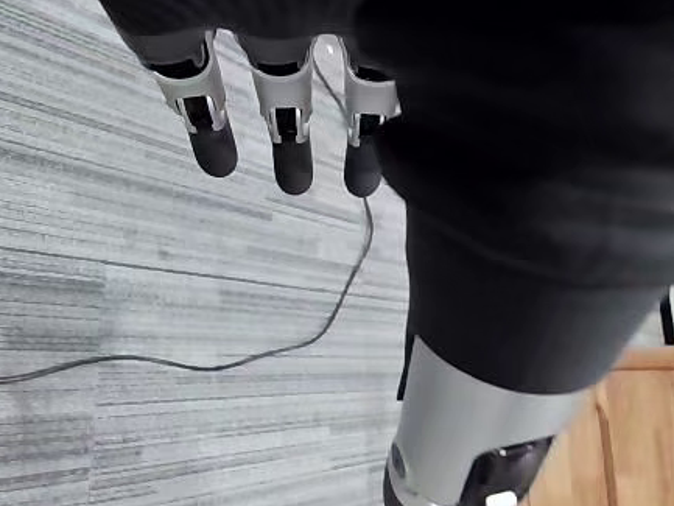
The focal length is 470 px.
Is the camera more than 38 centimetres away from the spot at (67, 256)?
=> Yes
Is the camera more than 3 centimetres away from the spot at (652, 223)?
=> Yes
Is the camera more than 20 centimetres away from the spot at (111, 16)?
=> No
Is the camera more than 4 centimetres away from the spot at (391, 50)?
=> Yes
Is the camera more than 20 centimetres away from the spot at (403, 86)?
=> No
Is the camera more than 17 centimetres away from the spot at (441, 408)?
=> No
